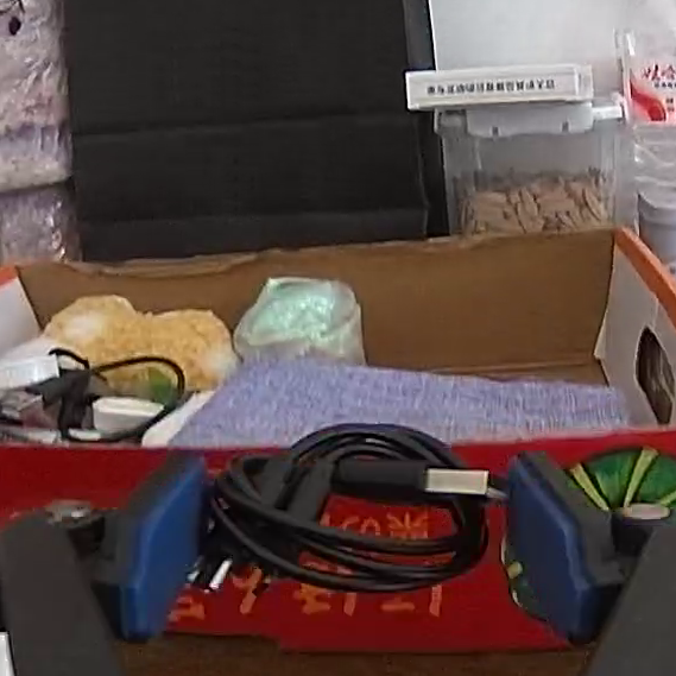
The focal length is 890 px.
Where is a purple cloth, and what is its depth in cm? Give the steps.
Pixel: (273, 399)
Opposite edges: (206, 404), (617, 394)
Span in pixels = √((617 − 206)² + (404 − 394)²) = 411 px
Physical span ≈ 14.5 cm
Depth = focal length × physical span ÷ span in pixels = 890 × 14.5 ÷ 411 = 31.4 cm
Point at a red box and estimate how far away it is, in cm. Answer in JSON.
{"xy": [583, 303], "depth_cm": 43.0}
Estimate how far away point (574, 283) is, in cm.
42.8
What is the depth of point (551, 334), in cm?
43.6
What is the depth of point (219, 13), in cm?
57.4
